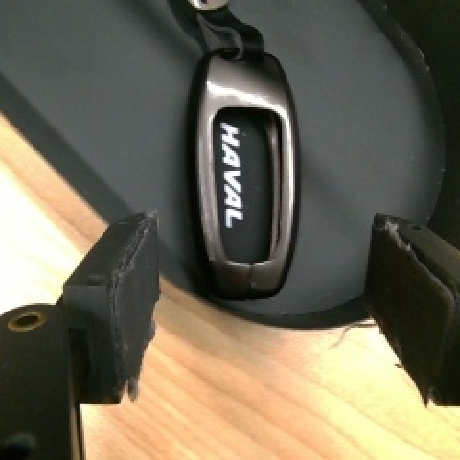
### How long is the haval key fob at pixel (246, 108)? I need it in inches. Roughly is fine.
about 3 in

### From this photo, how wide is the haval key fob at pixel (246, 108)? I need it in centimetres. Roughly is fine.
about 3 cm

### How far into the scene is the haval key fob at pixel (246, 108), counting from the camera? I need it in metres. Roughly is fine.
about 0.15 m

